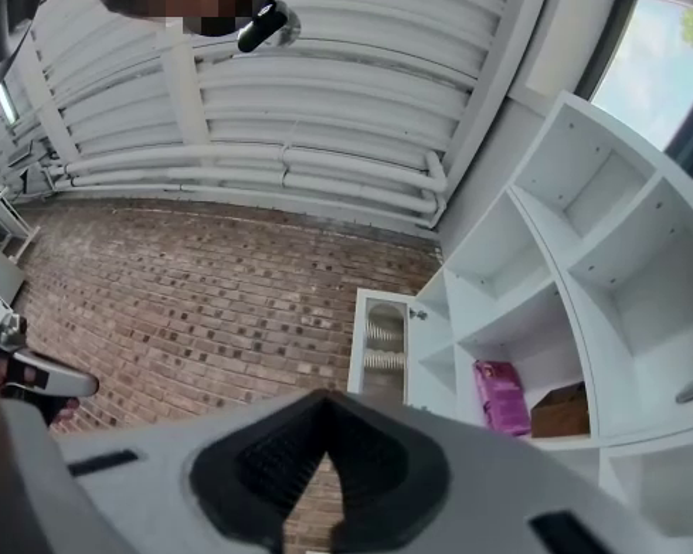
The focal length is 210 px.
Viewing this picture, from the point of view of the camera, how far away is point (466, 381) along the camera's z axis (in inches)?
23.24

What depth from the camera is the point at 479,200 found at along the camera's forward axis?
3.776 ft

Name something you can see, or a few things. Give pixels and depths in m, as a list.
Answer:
- open door (383,345): 0.922 m

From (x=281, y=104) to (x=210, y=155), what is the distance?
0.577 metres

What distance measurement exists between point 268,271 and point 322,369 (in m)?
0.622

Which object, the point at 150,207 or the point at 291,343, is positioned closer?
the point at 291,343

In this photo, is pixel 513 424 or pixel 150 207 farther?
pixel 150 207

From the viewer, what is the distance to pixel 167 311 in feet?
3.041

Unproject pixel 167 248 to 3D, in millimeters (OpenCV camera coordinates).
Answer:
(-1165, -201, 1140)

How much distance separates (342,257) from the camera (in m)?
1.323

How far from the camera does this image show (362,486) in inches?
2.71

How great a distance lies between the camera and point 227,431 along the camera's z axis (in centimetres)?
5.9

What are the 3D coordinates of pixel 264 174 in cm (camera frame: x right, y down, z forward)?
(-50.6, -64.7, 122.3)

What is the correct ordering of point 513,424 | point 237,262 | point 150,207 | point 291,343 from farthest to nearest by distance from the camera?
point 150,207 → point 237,262 → point 291,343 → point 513,424

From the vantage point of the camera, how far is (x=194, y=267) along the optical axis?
1.105 m

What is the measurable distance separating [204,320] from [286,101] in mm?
1457

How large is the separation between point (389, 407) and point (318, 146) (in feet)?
5.398

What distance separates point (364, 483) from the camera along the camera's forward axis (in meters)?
0.068
